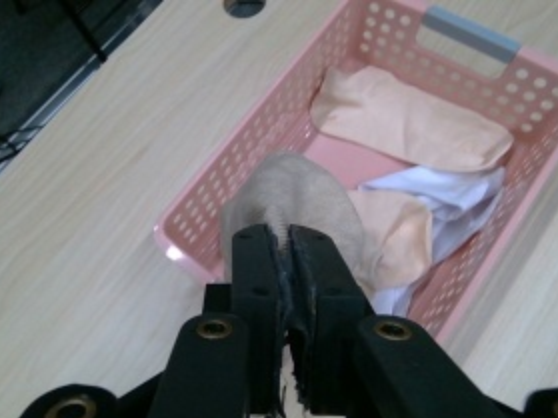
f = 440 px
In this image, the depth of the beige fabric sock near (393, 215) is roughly 35 centimeters.
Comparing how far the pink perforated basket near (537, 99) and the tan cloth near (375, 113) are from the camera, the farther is the tan cloth.
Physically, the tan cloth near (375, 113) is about 17 centimeters in length.
